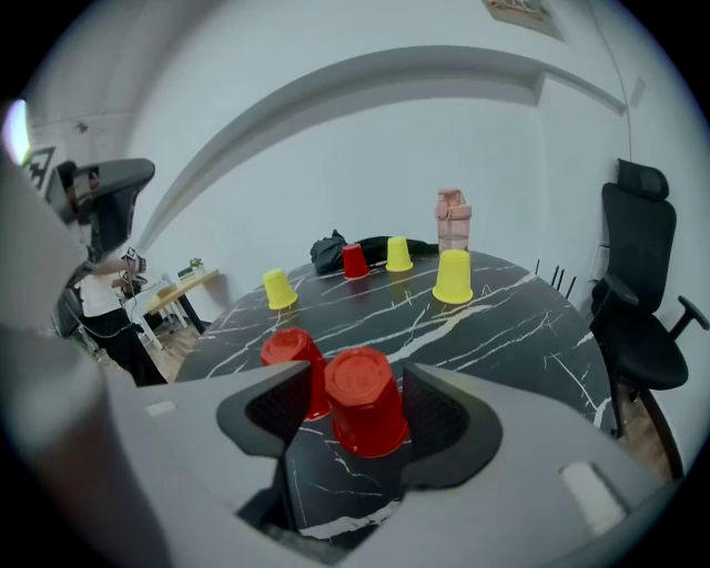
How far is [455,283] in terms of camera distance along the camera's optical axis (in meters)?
0.254

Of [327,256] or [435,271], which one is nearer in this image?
[435,271]

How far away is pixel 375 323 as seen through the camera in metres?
0.259

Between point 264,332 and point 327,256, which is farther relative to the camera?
point 327,256

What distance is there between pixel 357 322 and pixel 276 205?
84.5 cm

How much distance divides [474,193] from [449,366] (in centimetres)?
74.2

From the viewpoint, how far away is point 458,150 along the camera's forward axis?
0.517m

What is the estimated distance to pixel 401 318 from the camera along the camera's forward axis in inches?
10.08

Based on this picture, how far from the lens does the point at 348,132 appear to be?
0.585 meters

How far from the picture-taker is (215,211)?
925 millimetres

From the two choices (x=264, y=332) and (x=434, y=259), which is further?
(x=434, y=259)

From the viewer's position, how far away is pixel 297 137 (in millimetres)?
632

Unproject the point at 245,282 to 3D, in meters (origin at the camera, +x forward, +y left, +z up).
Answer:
(1.132, 0.841, -0.011)

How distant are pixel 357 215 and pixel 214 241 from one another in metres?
1.141

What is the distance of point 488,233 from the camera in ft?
2.069

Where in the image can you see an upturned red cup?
[363, 402]

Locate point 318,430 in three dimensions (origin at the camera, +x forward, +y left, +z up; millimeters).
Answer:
(127, 36, -145)

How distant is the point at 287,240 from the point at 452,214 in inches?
32.71
